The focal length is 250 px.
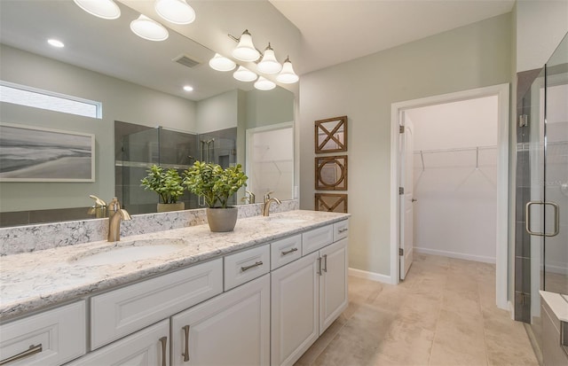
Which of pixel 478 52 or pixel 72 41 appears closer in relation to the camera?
pixel 72 41

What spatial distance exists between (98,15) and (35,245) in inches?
43.7

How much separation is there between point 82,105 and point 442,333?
9.20ft

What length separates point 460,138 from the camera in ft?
12.2

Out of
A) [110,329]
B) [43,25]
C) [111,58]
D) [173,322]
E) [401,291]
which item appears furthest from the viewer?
[401,291]

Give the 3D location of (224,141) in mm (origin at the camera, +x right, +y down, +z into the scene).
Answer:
(-451, -314, 1888)

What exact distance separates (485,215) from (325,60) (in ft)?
10.2

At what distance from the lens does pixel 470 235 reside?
370 centimetres

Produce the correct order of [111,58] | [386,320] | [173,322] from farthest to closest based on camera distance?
[386,320] → [111,58] → [173,322]

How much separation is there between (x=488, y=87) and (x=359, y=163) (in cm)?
141

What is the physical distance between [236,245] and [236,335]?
0.41 meters

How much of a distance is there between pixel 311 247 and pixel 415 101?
2093 millimetres

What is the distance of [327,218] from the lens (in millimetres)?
1983

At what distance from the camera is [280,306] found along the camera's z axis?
1404 mm

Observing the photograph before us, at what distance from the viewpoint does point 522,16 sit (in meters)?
2.08

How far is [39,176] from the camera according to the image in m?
1.08

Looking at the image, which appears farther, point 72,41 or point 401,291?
point 401,291

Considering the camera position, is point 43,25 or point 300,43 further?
point 300,43

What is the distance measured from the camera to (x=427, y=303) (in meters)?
2.45

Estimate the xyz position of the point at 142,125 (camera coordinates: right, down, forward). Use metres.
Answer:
(-0.81, -0.33, 1.44)

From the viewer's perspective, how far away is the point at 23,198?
41.1 inches

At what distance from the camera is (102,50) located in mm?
1275

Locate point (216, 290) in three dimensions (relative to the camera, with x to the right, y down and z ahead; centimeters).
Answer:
(-28, 46, 106)
